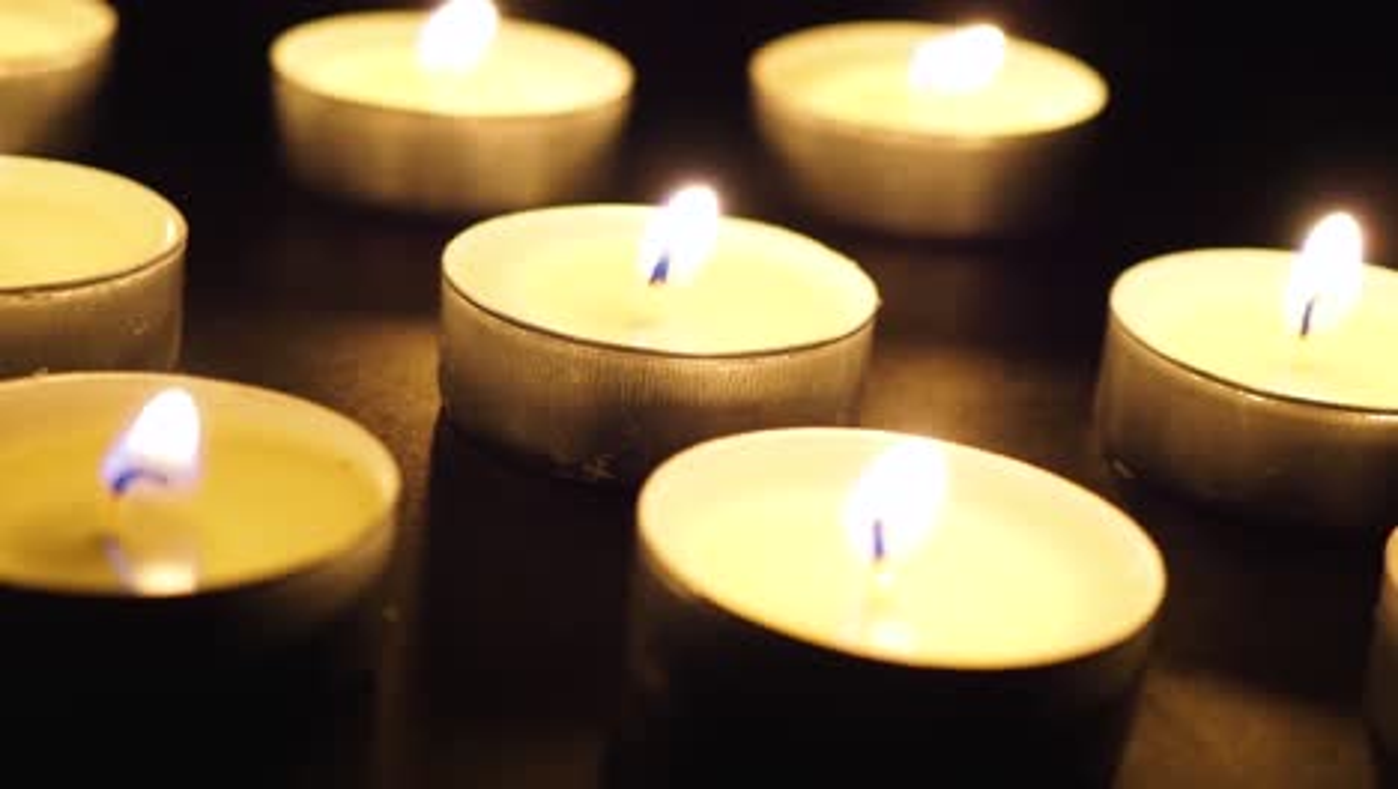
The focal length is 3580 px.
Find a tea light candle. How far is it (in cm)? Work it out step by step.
Location: (888, 602)
Edge pixels: (637, 566), (1145, 632)
Span in pixels = sqrt((1145 - 637)^2 + (632 - 566)^2) = 512 px
Actual span: about 3.8 cm
Depth = focal length * actual span / span in pixels = 3580 * 3.8 / 512 = 26.6 cm
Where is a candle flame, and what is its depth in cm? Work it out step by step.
Location: (1324, 276)
Edge pixels: (1303, 336), (1348, 216)
Span in pixels = sqrt((1348 - 1303)^2 + (336 - 216)^2) = 128 px
Actual span: about 1.2 cm
Depth = focal length * actual span / span in pixels = 3580 * 1.2 / 128 = 33.6 cm
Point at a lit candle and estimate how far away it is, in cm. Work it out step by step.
Location: (646, 333)
Edge pixels: (443, 339), (870, 324)
Span in pixels = sqrt((870 - 443)^2 + (339 - 324)^2) = 427 px
Actual span: about 3.7 cm
Depth = focal length * actual span / span in pixels = 3580 * 3.7 / 427 = 31.0 cm
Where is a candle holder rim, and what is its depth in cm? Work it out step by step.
Location: (891, 661)
Edge pixels: (634, 506), (1166, 596)
Span in pixels = sqrt((1166 - 634)^2 + (596 - 506)^2) = 540 px
Actual span: about 3.8 cm
Depth = focal length * actual span / span in pixels = 3580 * 3.8 / 540 = 25.2 cm
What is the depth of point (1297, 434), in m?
0.30
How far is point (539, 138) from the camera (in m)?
0.35
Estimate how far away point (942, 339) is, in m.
0.35
